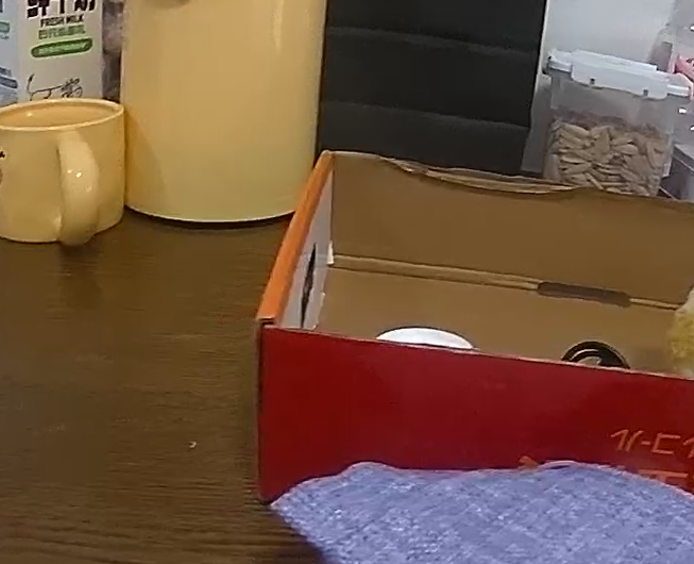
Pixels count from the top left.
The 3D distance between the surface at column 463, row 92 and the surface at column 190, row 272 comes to 29.1 centimeters.
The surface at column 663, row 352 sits 41.6 centimeters from the camera.
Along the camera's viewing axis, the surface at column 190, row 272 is 45.8 centimeters out.
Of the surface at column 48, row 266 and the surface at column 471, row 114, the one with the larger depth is the surface at column 471, row 114.
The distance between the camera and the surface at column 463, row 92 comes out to 62.8 centimeters.
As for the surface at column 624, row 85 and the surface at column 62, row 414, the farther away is the surface at column 624, row 85.
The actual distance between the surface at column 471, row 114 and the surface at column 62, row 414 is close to 42.9 centimeters.
